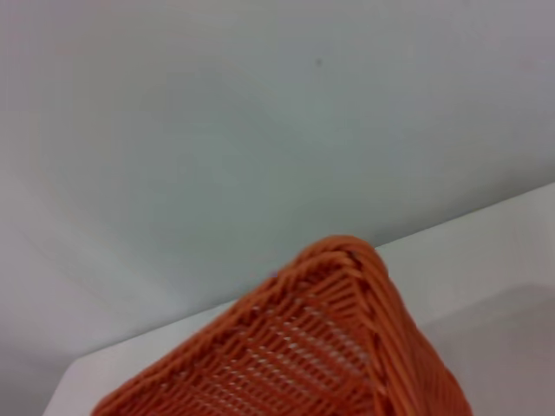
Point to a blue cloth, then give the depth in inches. This image doesn't seem to have a blue cloth in it.
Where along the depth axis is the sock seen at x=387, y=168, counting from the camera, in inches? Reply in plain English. I can't spot any sock.
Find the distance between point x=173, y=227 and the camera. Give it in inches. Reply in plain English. About 18.5 in.
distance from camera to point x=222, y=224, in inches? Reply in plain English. 18.0 in.
